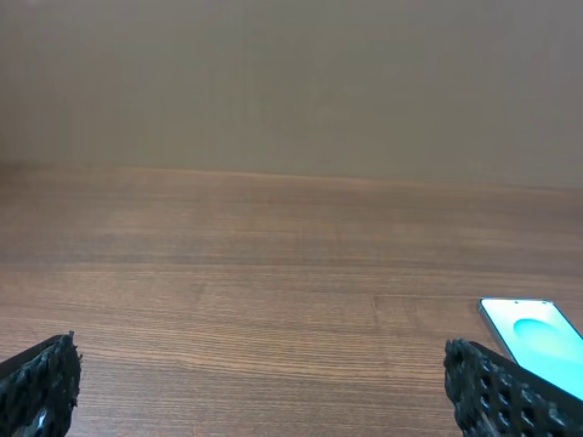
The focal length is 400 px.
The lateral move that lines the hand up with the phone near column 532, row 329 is 22.8 cm right.
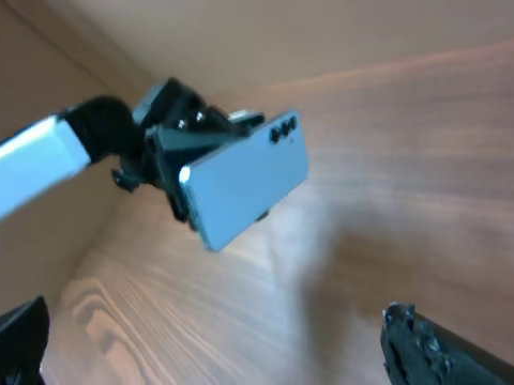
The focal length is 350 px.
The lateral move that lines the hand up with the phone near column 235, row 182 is 1.4 cm right.
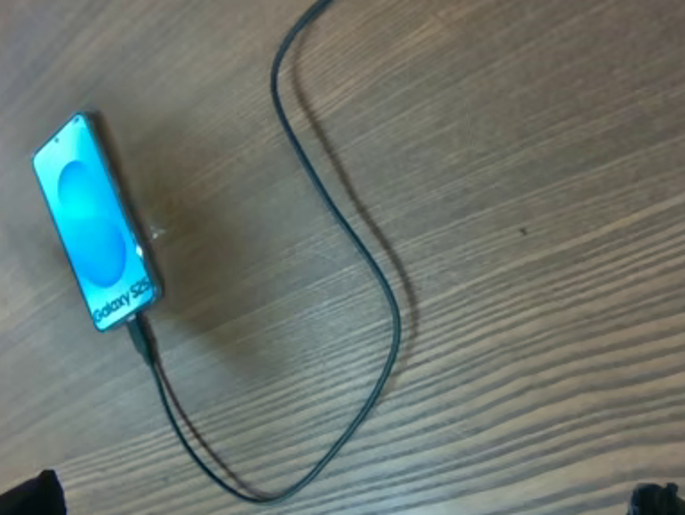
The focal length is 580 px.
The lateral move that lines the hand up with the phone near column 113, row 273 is 16.4 cm left.
